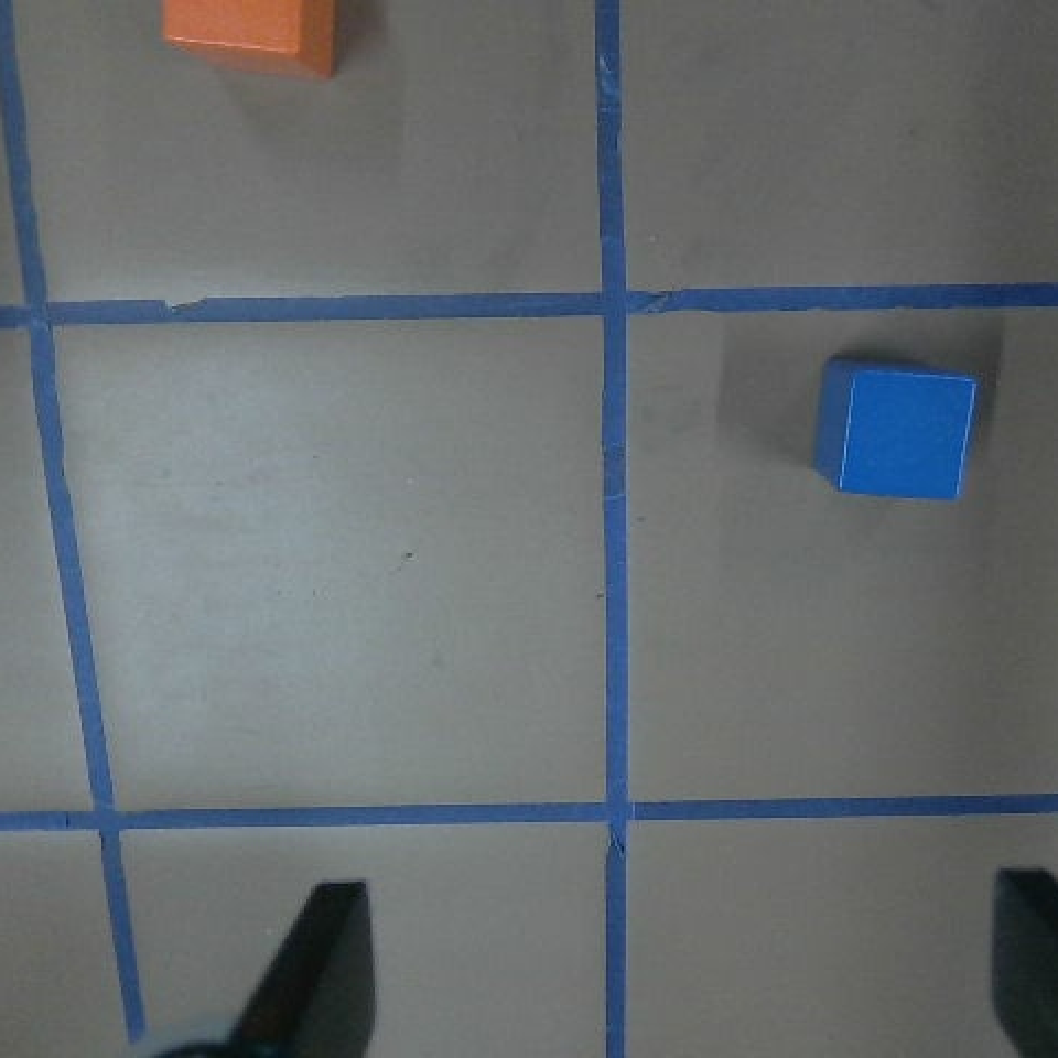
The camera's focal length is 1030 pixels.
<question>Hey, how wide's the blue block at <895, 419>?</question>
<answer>2.4 in.</answer>
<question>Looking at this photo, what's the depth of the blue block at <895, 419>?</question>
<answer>15.8 in.</answer>
